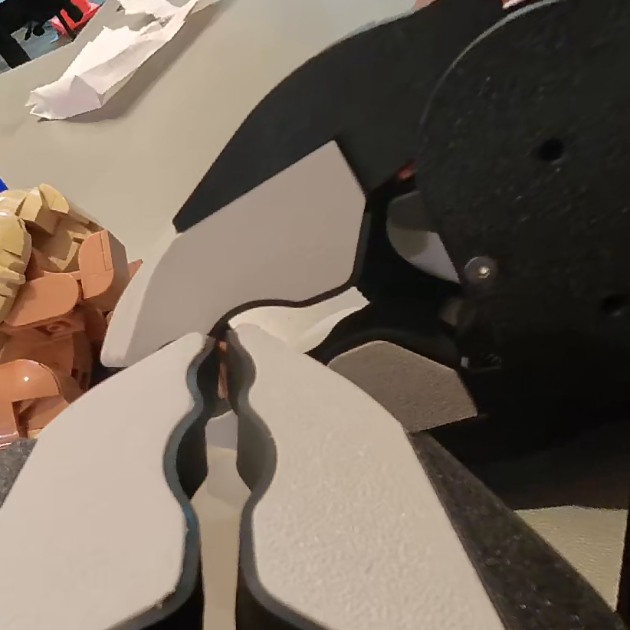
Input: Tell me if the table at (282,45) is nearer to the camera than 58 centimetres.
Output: yes
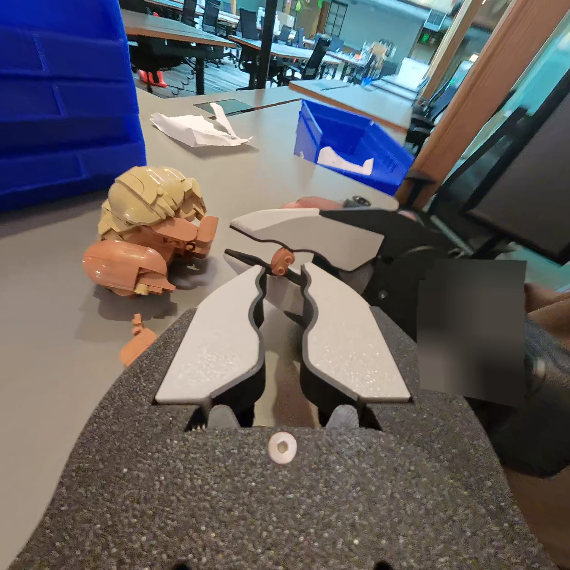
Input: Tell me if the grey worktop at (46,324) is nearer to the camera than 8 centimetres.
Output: no
